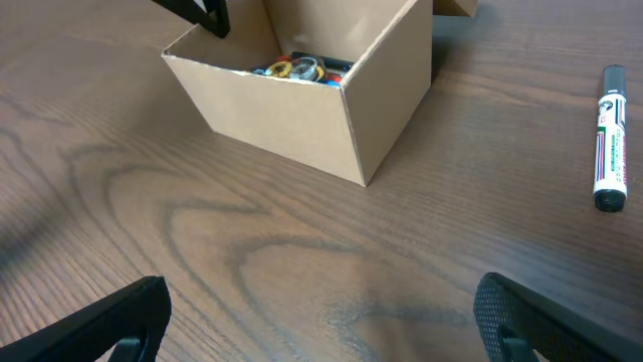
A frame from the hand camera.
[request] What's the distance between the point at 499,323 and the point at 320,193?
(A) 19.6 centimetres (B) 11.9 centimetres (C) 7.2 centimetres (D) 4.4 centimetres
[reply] (A) 19.6 centimetres
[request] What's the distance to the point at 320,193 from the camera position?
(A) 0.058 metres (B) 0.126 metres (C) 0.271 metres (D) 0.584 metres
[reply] (C) 0.271 metres
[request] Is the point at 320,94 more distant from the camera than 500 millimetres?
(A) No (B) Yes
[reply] (A) No
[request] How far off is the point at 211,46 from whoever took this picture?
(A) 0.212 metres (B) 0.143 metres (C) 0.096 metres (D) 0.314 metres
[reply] (D) 0.314 metres
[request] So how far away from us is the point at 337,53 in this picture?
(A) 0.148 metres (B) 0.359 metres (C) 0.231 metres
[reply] (B) 0.359 metres
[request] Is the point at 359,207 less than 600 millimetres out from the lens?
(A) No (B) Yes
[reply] (B) Yes
